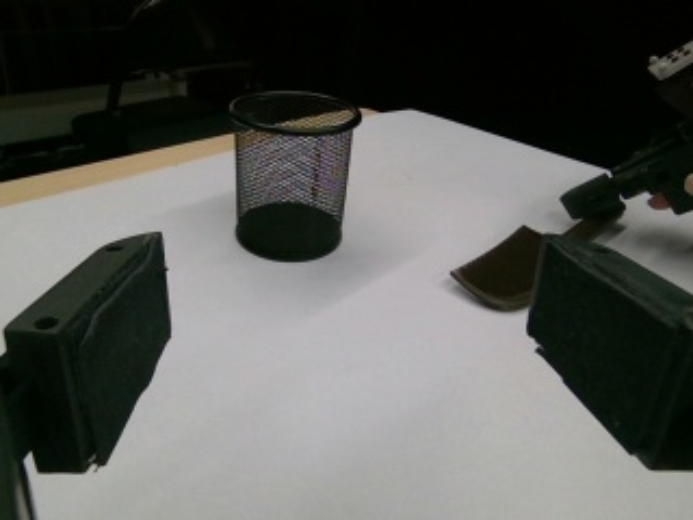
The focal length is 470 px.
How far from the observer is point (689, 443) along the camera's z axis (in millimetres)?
79

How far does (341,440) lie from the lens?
220 millimetres

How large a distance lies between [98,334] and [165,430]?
165 mm

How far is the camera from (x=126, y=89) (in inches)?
59.01

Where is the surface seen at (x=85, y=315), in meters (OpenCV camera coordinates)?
(-0.039, 0.008, 0.068)

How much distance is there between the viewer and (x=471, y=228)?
16.21 inches

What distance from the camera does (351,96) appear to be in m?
1.525

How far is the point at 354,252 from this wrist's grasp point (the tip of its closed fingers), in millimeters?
248

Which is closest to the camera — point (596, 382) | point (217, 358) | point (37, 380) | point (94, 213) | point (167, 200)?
point (37, 380)

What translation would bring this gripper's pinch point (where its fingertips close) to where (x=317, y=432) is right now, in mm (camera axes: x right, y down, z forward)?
(-18, 80, 110)

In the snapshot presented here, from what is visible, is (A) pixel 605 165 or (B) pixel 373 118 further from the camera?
(A) pixel 605 165

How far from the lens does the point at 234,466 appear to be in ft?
0.665

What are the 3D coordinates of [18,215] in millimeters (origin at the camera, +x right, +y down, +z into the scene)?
(-258, -35, 354)

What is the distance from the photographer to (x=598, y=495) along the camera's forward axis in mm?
212

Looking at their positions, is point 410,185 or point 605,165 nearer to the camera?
point 410,185

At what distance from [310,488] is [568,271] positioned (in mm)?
152

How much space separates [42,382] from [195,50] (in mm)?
1124

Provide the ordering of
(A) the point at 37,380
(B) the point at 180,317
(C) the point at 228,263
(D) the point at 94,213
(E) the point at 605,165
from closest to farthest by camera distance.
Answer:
(A) the point at 37,380 → (B) the point at 180,317 → (C) the point at 228,263 → (D) the point at 94,213 → (E) the point at 605,165

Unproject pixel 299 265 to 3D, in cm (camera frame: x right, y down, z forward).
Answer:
(-3.4, 0.4, 33.7)

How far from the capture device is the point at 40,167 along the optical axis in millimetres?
1798

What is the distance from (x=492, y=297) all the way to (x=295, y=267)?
13.6 cm

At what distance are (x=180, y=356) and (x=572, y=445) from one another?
204 mm

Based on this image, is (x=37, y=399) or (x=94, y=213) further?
(x=94, y=213)

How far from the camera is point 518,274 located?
0.342m

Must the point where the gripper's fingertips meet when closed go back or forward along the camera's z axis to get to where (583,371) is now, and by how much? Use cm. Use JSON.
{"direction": "back", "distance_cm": 1.9}

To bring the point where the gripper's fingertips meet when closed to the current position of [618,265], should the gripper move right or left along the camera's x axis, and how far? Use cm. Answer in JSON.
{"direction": "right", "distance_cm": 4.8}

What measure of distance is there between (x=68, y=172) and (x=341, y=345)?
1.224 ft
